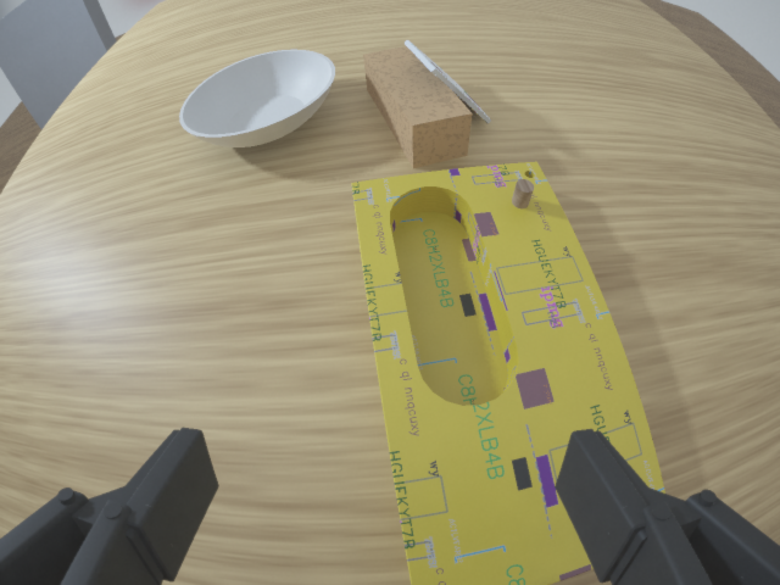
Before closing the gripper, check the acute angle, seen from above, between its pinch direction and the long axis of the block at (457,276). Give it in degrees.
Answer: 81
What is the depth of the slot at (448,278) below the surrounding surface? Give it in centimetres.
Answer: 2.2
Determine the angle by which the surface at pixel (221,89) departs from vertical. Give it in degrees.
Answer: 34
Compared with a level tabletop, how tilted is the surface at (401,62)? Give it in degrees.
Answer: 0
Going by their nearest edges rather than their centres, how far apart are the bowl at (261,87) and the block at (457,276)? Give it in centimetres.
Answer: 7.4
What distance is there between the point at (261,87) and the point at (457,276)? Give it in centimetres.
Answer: 25.7
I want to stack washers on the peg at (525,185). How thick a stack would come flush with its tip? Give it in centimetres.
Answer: 1.3
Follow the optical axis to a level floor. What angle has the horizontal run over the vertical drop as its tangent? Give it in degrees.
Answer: 29
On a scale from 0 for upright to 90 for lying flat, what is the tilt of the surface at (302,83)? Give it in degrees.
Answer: 47
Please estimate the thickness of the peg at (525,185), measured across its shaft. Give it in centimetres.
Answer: 1.0
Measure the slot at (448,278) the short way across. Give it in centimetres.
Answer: 4.5
